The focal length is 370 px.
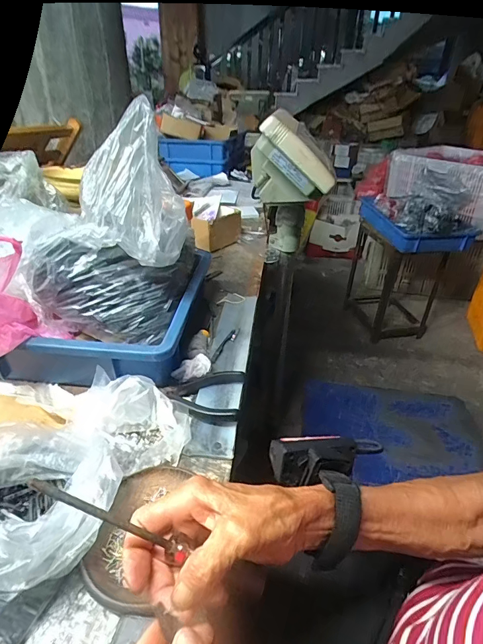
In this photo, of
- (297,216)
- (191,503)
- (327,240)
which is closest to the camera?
(191,503)

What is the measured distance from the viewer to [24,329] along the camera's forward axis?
0.416 m

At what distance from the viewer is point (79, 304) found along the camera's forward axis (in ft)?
1.539

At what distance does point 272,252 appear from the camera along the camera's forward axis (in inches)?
31.58

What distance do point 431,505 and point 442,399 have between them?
1025 mm

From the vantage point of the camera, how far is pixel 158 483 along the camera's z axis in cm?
34.7

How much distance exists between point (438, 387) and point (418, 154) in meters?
1.116

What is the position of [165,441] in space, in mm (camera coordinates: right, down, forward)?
(-76, 120, 378)

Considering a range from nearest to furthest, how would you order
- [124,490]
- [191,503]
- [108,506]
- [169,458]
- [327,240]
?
[191,503]
[108,506]
[124,490]
[169,458]
[327,240]

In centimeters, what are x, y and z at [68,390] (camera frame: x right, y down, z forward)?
(-21.5, 8.5, 46.6)

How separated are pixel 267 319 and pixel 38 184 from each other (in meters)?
0.778

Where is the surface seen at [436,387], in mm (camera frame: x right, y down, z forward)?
(725, 245, 1395)

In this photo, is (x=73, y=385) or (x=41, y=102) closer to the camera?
(x=73, y=385)

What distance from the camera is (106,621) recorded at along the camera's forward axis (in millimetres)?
265

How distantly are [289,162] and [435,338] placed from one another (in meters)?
1.328

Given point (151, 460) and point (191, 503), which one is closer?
point (191, 503)

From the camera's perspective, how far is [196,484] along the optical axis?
0.250m

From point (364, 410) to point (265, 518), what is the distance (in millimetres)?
1000

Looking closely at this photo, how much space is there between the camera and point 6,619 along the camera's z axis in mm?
254

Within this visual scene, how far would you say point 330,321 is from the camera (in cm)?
174.4

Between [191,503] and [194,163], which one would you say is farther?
[194,163]

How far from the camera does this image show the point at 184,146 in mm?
1409

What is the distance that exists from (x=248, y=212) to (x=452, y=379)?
1011 mm
